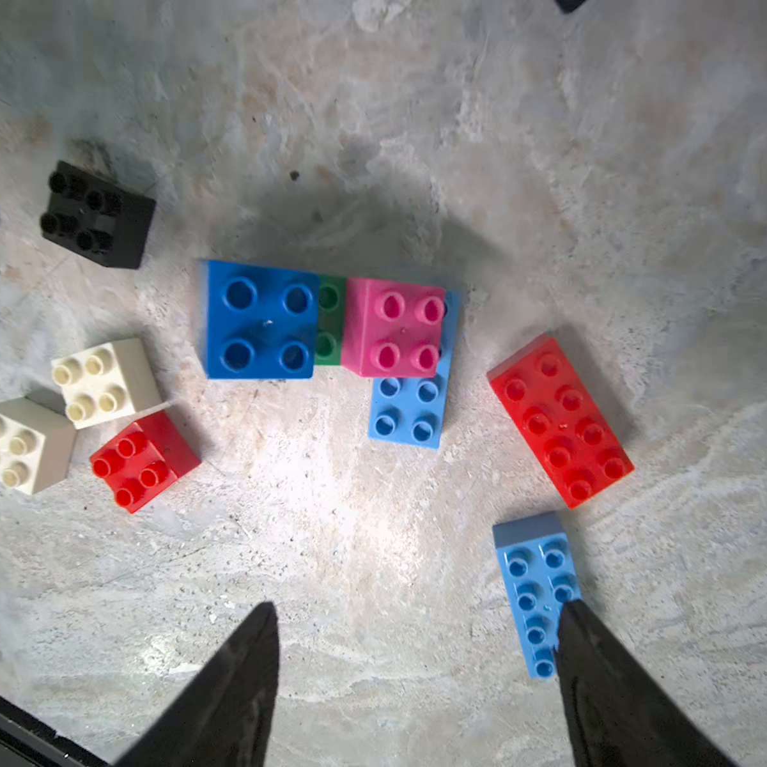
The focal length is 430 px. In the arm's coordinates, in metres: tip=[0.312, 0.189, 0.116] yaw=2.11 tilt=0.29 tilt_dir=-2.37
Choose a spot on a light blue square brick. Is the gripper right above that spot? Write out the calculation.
Light blue square brick: at (408, 413)
Going straight down, the gripper lands at: (429, 447)
Gap right in the image: about -0.010 m
Gap up in the image: about 0.021 m
Image right, in the arm's axes = (cos(yaw), sin(yaw)) = (cos(2.11), sin(2.11)) = (-0.513, 0.858)
Image up, in the arm's axes = (-sin(yaw), cos(yaw)) = (-0.858, -0.513)
Move = gap right * image right + gap up * image up = -0.010 * (-0.513, 0.858) + 0.021 * (-0.858, -0.513) = (-0.013, -0.019) m
Target = tip + move = (0.312, 0.189) + (-0.013, -0.019) = (0.299, 0.170) m
Distance to move = sqrt((-0.013)^2 + (-0.019)^2) = 0.023 m
Lined up (within 0.02 m)? 0.023 >= 0.02, so no
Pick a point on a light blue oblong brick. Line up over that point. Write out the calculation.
Light blue oblong brick: at (534, 586)
Going straight down, the gripper lands at: (429, 447)
Gap right in the image: about 0.047 m
Gap up in the image: about -0.052 m
Image right, in the arm's axes = (cos(yaw), sin(yaw)) = (cos(2.11), sin(2.11)) = (-0.513, 0.858)
Image up, in the arm's axes = (-sin(yaw), cos(yaw)) = (-0.858, -0.513)
Move = gap right * image right + gap up * image up = 0.047 * (-0.513, 0.858) + (-0.052) * (-0.858, -0.513) = (0.021, 0.067) m
Target = tip + move = (0.312, 0.189) + (0.021, 0.067) = (0.333, 0.256) m
Distance to move = sqrt(0.021^2 + 0.067^2) = 0.070 m
Lined up already (within 0.02 m)? 0.070 >= 0.02, so no
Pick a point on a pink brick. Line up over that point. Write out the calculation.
Pink brick: at (395, 325)
Going straight down, the gripper lands at: (429, 447)
Gap right in the image: about -0.013 m
Gap up in the image: about 0.057 m
Image right, in the arm's axes = (cos(yaw), sin(yaw)) = (cos(2.11), sin(2.11)) = (-0.513, 0.858)
Image up, in the arm's axes = (-sin(yaw), cos(yaw)) = (-0.858, -0.513)
Move = gap right * image right + gap up * image up = -0.013 * (-0.513, 0.858) + 0.057 * (-0.858, -0.513) = (-0.042, -0.040) m
Target = tip + move = (0.312, 0.189) + (-0.042, -0.040) = (0.270, 0.149) m
Distance to move = sqrt((-0.042)^2 + (-0.040)^2) = 0.058 m
Lined up already (within 0.02 m)? 0.058 >= 0.02, so no
